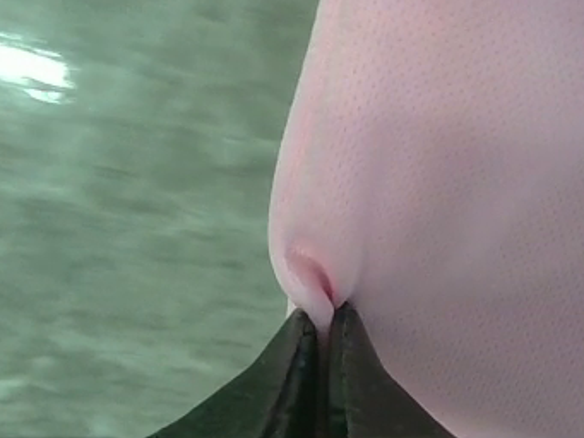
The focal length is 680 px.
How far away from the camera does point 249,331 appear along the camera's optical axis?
158 millimetres

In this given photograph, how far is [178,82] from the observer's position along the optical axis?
12.9 centimetres

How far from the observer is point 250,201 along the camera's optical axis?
0.141 m

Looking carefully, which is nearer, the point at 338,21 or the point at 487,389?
the point at 338,21

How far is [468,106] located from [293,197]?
0.127 ft

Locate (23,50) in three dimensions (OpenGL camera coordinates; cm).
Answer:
(-4.8, 3.1, -12.7)

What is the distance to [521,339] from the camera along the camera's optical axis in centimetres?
14.9

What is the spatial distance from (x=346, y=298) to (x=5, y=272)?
2.92 inches

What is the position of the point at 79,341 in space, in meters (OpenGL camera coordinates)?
(-0.049, -0.029, -0.160)

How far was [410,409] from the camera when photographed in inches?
3.45

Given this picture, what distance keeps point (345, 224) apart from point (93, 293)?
59mm

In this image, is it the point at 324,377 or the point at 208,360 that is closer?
the point at 324,377

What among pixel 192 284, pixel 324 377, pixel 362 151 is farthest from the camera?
pixel 192 284

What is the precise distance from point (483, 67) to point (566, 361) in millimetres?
73

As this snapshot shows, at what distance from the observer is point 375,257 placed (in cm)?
14.1

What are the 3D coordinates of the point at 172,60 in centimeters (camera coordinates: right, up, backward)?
(-2.2, 2.9, -12.7)

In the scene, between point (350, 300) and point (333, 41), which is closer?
point (333, 41)

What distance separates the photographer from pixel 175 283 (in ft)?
0.496

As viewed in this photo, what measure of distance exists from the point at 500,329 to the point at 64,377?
104 millimetres

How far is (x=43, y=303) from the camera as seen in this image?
15.5 centimetres

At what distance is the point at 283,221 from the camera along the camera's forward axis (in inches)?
5.48

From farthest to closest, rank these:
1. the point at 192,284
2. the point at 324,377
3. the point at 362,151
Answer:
1. the point at 192,284
2. the point at 362,151
3. the point at 324,377

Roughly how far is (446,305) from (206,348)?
5.7 centimetres
